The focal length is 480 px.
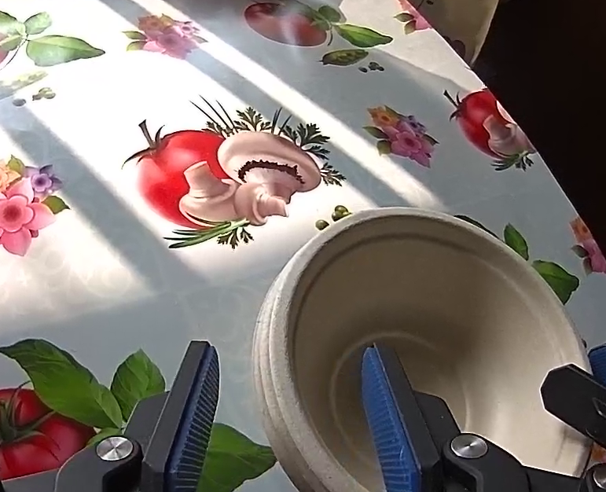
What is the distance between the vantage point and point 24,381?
158 mm

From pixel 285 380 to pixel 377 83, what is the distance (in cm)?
28.2

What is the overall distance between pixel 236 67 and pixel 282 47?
52mm

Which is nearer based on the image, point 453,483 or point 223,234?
point 453,483

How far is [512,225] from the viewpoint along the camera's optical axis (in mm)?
312

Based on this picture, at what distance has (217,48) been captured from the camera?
31.3cm

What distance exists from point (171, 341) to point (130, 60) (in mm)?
189

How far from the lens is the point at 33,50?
0.834 feet

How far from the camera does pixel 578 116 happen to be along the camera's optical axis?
0.864m

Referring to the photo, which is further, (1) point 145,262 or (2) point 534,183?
(2) point 534,183

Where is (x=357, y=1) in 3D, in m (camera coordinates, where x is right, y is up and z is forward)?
(0.053, 0.233, 0.417)

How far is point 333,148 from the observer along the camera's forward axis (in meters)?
0.291

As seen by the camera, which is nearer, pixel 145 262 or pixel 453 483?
pixel 453 483

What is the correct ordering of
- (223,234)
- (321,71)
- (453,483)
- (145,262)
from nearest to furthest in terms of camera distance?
(453,483), (145,262), (223,234), (321,71)

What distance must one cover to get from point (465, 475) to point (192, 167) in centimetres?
20.9

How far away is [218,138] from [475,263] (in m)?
0.155

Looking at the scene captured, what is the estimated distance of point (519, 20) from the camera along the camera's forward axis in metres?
0.900

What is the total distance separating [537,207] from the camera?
33.2 cm

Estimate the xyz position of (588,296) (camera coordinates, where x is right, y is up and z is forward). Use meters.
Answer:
(0.203, -0.037, 0.300)

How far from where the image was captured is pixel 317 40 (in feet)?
1.192

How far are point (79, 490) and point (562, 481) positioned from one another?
0.276 ft

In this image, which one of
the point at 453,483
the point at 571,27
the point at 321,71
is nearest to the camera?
the point at 453,483

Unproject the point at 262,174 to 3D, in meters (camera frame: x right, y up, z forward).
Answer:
(-0.022, 0.038, 0.259)
